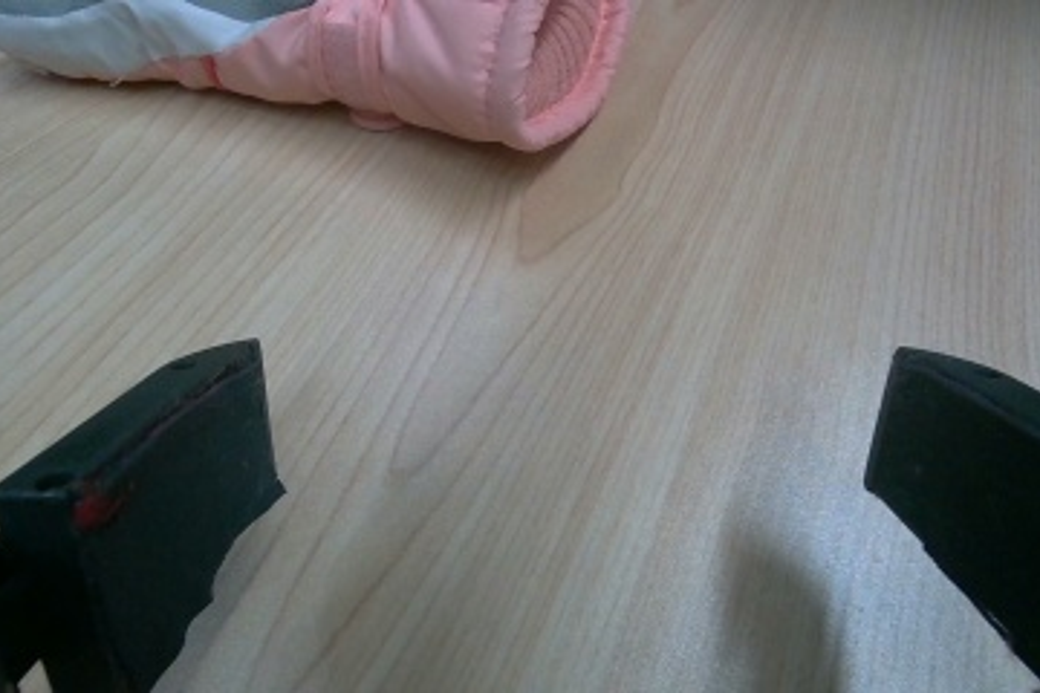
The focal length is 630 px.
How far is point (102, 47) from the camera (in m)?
0.185
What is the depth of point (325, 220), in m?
0.158
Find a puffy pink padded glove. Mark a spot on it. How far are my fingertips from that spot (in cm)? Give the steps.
Where the fingertips would meet: at (564, 388), depth: about 11.4 cm
Puffy pink padded glove: at (486, 70), depth: about 14.0 cm
Forward = object depth - fingertip depth = 14.0 - 11.4 = 2.6 cm
Right of the fingertips: about -1.5 cm
Down from the fingertips: about -6.9 cm
Total distance = sqrt(forward^2 + right^2 + down^2) = sqrt(2.6^2 + (-1.5)^2 + (-6.9)^2) = 7.5 cm
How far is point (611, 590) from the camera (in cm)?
10.5
